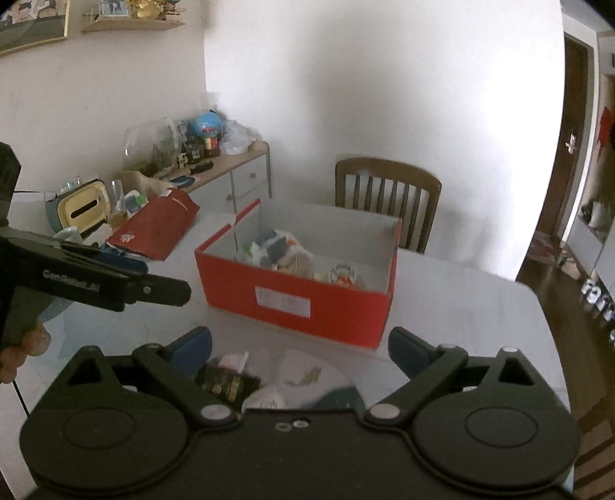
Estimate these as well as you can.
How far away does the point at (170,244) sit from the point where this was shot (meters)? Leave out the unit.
0.593

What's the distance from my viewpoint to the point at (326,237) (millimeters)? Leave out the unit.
535

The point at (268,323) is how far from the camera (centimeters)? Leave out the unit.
41.8

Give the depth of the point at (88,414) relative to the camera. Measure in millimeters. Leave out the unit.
44

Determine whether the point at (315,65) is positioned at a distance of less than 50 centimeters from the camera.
no

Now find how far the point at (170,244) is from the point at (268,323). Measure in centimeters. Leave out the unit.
32.8

